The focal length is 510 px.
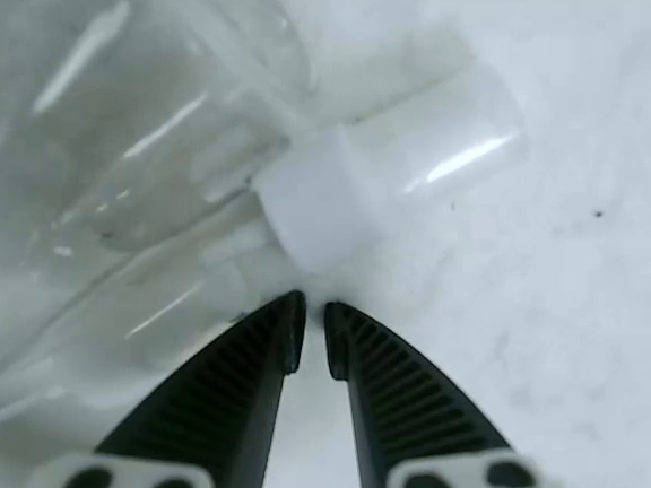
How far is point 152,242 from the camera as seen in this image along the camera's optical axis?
5.21 inches

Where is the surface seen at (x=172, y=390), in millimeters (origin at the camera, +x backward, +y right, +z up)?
(-98, -29, -28)

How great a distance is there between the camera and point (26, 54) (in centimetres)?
11.1

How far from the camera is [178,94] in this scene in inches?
4.49

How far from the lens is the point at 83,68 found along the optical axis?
112mm

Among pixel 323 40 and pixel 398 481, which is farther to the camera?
pixel 323 40

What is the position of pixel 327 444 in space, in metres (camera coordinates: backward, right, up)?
(-0.158, 0.001, -0.062)

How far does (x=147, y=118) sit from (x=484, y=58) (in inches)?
2.96

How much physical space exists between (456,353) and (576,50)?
8.2cm

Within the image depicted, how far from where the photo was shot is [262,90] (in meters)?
0.115

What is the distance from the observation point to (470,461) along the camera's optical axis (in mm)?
77

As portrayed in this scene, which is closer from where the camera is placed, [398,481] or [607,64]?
[398,481]

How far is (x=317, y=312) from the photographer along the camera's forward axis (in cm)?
14.0

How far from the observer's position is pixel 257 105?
0.382 ft

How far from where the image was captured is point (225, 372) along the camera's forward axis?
0.339 ft

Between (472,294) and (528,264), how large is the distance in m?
0.016

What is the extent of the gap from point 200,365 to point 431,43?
8.3 cm

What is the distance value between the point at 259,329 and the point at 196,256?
0.094 ft

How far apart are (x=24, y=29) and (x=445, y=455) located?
0.118 meters

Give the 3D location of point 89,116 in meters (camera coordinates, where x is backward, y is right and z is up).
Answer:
(-0.118, -0.053, 0.029)
